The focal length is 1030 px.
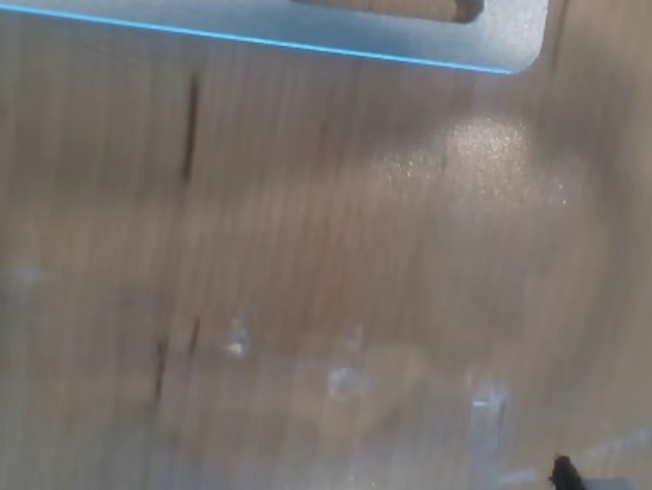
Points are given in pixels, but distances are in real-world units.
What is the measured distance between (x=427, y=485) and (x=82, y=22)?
0.315ft

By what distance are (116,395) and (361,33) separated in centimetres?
7.2

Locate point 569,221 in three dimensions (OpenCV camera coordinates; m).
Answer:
(0.040, -0.004, 0.174)

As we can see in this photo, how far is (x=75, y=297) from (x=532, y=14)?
3.39 inches

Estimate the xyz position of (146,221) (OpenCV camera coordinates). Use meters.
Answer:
(-0.029, -0.004, 0.167)

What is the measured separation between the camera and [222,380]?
172 millimetres

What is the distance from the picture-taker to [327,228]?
17.0cm

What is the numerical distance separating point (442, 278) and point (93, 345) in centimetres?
5.9

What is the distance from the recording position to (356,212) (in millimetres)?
170

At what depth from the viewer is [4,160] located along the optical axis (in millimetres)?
163

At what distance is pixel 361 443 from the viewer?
177 mm

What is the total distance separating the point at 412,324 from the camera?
0.174 metres

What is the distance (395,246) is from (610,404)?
46mm

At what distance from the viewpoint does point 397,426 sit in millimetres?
177

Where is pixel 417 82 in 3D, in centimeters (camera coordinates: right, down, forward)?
(1.5, -2.6, 16.7)

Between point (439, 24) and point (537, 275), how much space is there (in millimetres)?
45

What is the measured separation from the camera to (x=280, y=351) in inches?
6.80

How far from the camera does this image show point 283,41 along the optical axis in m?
0.161
